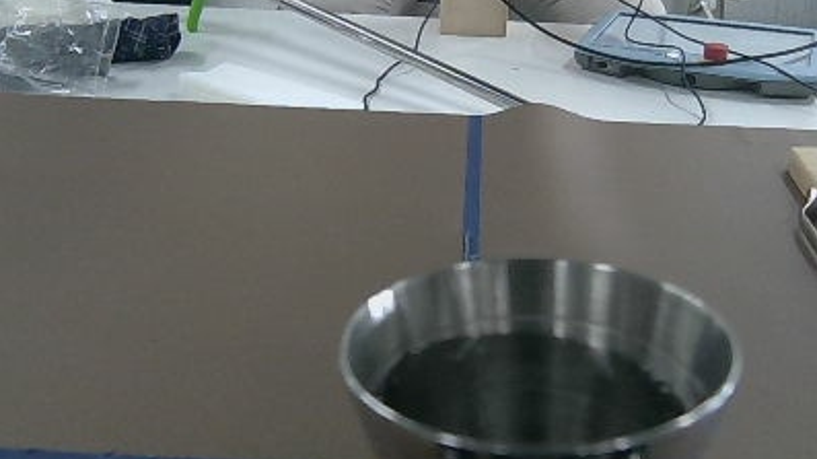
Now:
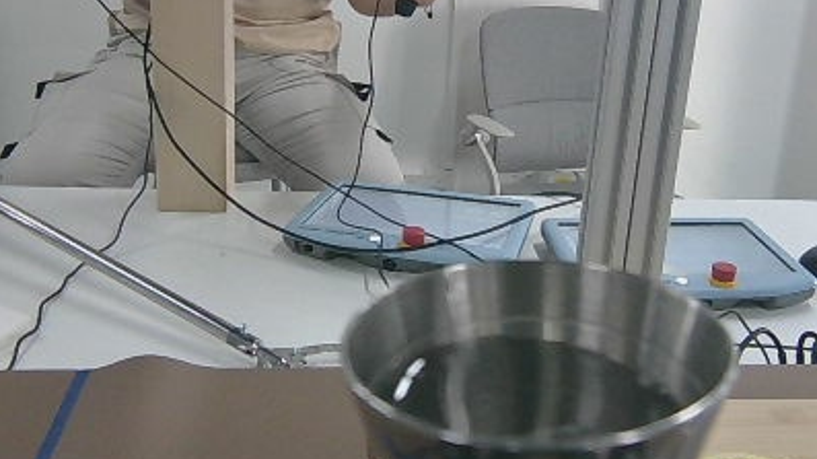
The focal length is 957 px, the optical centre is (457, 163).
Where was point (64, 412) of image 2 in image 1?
[474, 145]
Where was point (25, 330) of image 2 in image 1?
hidden
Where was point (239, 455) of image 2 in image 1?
[660, 184]
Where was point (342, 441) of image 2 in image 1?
[757, 179]
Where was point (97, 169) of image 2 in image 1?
[367, 1]
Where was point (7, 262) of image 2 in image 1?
[317, 67]
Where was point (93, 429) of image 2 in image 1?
[509, 157]
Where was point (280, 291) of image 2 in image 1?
[584, 99]
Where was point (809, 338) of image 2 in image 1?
out of view
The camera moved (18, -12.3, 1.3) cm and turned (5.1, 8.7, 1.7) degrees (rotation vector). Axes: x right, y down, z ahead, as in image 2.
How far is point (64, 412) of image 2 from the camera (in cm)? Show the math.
Match in image 1: (474, 145)
Lens distortion: small
With the camera's turn undone = (474, 145) rotated by (-5.1, -8.7, -1.7) degrees = (328, 232)
Parallax in x = 328 - 64 = 264 px
Pixels from centre = 328 - 457 = -129 px
Depth = (focal length · move right - pixels from centre · move ahead) / parallax = (957 · 18 - (-129) · 1.3) / 264 = (17226 - (-167.7)) / 264 = 17393.7 / 264 = 65.9 cm
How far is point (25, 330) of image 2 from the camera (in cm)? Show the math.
Match in image 1: hidden, so can't triangulate
Depth by eye ≈ 96.2 cm
